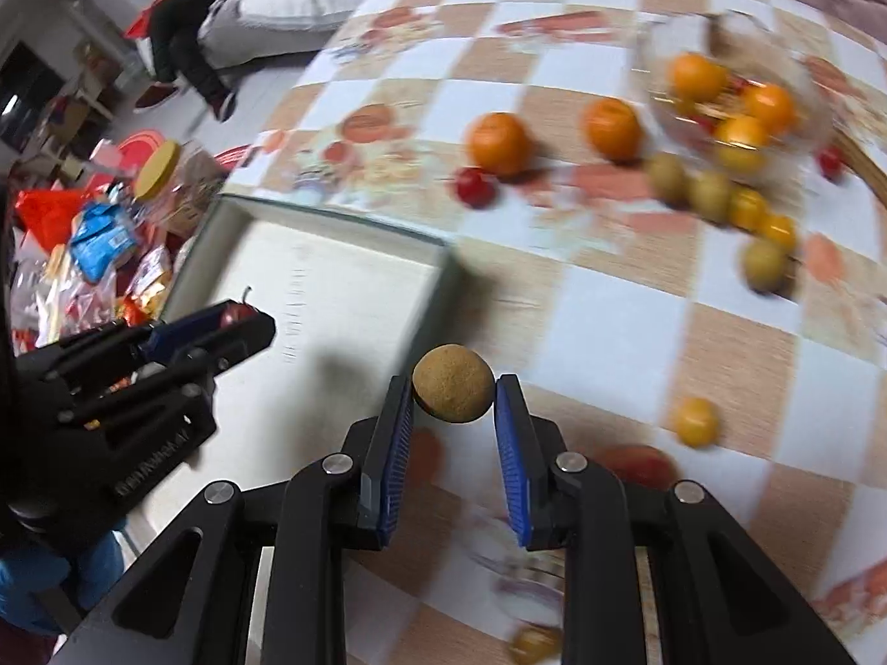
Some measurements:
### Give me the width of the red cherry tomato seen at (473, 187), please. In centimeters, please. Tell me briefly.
Roughly 2.3 cm.

